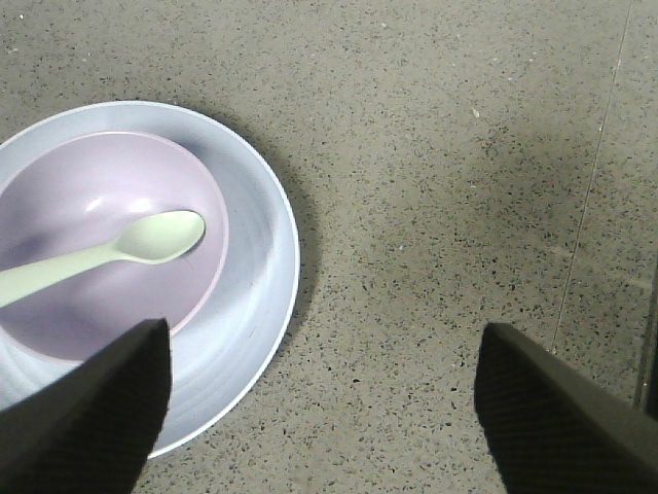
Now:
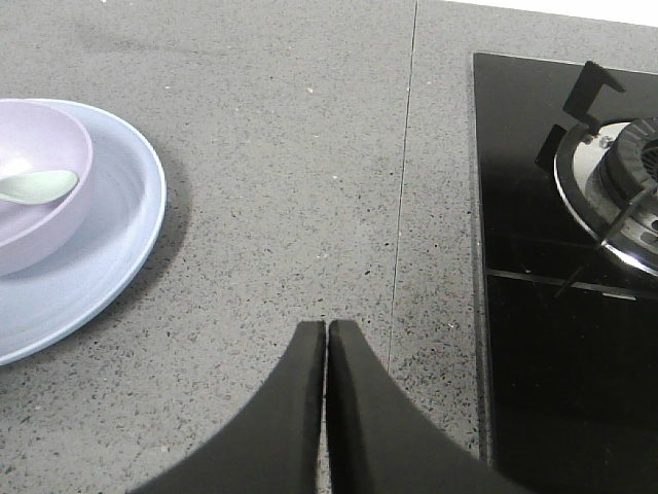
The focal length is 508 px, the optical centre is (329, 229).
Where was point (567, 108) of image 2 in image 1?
out of view
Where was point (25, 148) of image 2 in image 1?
[150, 176]
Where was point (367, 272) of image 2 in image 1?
hidden
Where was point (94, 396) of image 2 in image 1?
out of view
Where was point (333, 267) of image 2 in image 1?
hidden
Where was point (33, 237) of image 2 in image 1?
hidden
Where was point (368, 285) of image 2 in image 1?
hidden
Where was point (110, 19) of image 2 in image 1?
out of view
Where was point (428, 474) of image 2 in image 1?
on the gripper
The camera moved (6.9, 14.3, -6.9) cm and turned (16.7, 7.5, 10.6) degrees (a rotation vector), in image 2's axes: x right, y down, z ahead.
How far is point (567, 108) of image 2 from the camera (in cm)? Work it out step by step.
Match in image 1: out of view, so can't triangulate
Depth ≈ 44.3 cm
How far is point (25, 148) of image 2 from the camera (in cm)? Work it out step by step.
Match in image 1: (150, 176)
Lens distortion: small
Corrected for the turn = (150, 176) rotated by (-16.7, -7.5, -10.6) degrees = (73, 370)
Parallax in y = 370 − 148 = 222 px
Pixels from centre = 370 − 229 = 141 px
Depth = (focal length × move down − pixels from centre × move ahead) / parallax = (508 × 14.3 − 141 × (-6.9)) / 222 = (7264.4 − (-972.9)) / 222 = 8237.3 / 222 = 37.1 cm
